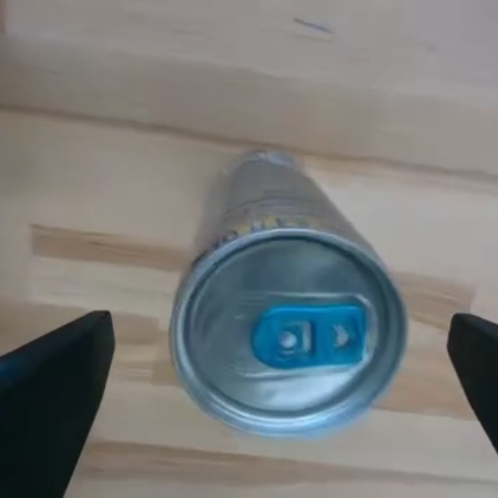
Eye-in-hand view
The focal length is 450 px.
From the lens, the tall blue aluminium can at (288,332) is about 10.1 cm away.
